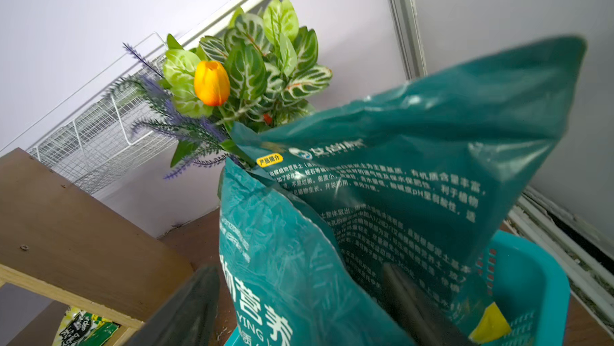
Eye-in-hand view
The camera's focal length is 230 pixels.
Distance from the claw tips to the perforated teal plastic basket near (525, 277) is estimated at 24.8 centimetres.
